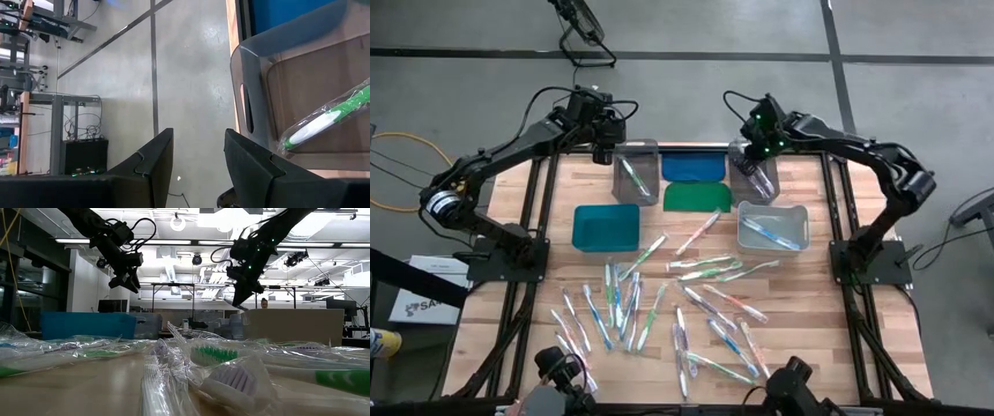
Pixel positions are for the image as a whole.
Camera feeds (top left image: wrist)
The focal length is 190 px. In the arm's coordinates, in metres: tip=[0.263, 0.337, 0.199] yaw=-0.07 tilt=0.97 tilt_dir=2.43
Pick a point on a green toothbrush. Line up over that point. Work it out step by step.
Green toothbrush: at (326, 116)
Spot straight below the gripper: (305, 137)
Error right in the image ≈ 0.023 m
Error up in the image ≈ 0.023 m
Image right, in the arm's axes = (cos(yaw), sin(yaw)) = (cos(-0.07), sin(-0.07)) = (0.998, -0.070)
Image up, in the arm's axes = (-sin(yaw), cos(yaw)) = (0.070, 0.998)
Move = error right × image right + error up × image up = 0.023 × (0.998, -0.070) + 0.023 × (0.070, 0.998) = (0.025, 0.021) m
Goal = tip + move = (0.263, 0.337) + (0.025, 0.021) = (0.288, 0.358) m
Distance to move = √(0.025² + 0.021²) = 0.033 m
Lined up before moving (within 0.02 m)? 0.033 ≥ 0.02, so no
